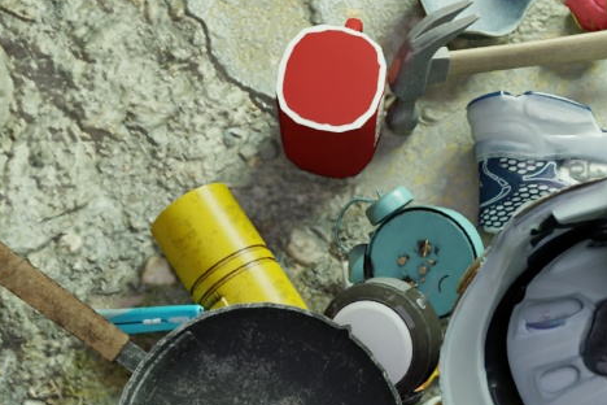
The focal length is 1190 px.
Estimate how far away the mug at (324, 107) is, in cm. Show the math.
Opposite edges: (349, 16), (348, 177)
True size: about 12.5 cm
Apparent size = sqrt((349 - 348)^2 + (177 - 16)^2) = 161 px
Distance = focal length * true size / apparent size = 1190 * 12.5 / 161 = 92.4 cm
